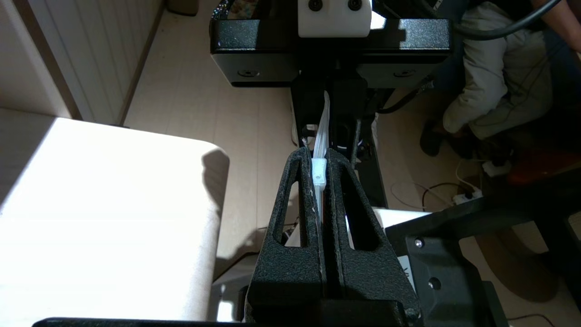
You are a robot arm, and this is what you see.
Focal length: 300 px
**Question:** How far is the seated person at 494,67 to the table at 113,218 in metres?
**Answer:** Around 1.50 metres

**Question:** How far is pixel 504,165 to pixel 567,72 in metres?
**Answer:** Around 0.56 metres

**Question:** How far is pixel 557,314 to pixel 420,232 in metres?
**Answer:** Around 1.65 metres

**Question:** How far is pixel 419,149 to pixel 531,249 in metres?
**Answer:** Around 0.67 metres

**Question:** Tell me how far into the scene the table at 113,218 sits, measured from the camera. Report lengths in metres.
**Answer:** Around 0.31 metres

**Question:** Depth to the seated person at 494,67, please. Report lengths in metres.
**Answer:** Around 1.24 metres

